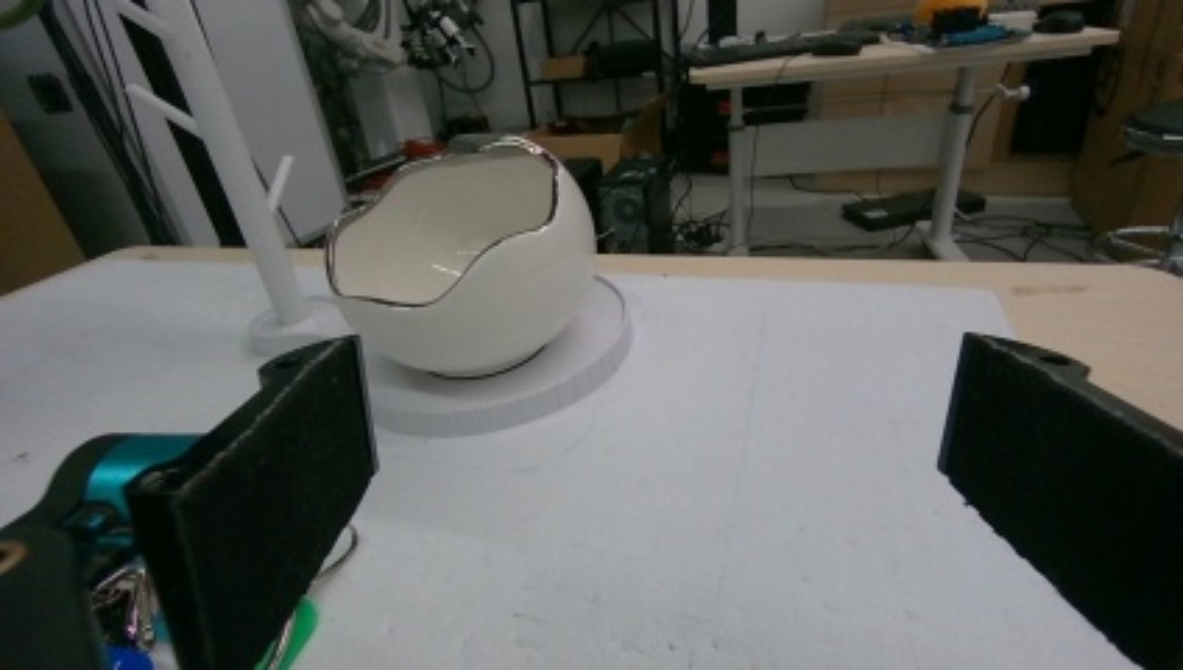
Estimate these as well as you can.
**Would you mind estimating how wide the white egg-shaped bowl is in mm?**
I'd put it at 122 millimetres.

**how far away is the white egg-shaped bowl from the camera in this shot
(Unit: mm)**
It's about 349 millimetres away.

